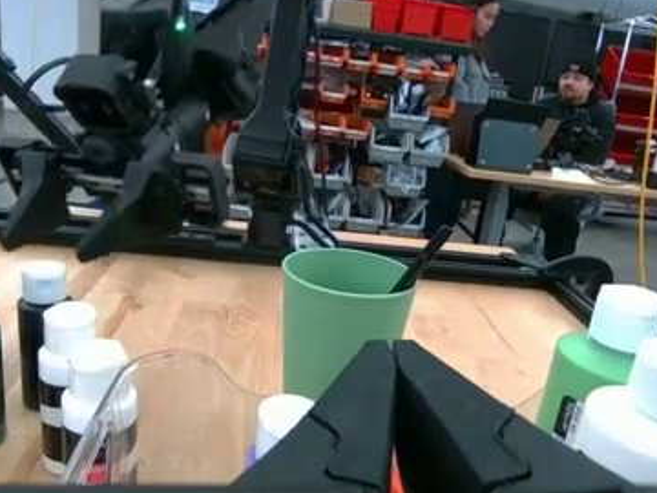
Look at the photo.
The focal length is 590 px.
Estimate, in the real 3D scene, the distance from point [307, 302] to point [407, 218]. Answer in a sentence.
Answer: Point [307, 302] and point [407, 218] sit about 1.99m from each other.
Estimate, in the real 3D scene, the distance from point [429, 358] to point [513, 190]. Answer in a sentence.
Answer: Point [429, 358] and point [513, 190] sit about 2.49m from each other.
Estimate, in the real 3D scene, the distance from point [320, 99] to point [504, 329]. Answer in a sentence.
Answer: Point [320, 99] and point [504, 329] sit about 1.68m from each other.
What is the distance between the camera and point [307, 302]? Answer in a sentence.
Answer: The camera is separated from point [307, 302] by 0.35m.
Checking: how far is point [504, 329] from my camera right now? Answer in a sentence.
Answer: The scene depth at point [504, 329] is 0.61m.
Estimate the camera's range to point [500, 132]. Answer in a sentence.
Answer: From the look of it, point [500, 132] is 2.18m from the camera.
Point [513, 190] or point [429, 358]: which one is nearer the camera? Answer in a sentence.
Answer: Point [513, 190] and point [429, 358] differ in depth, and the closer of them is point [429, 358].
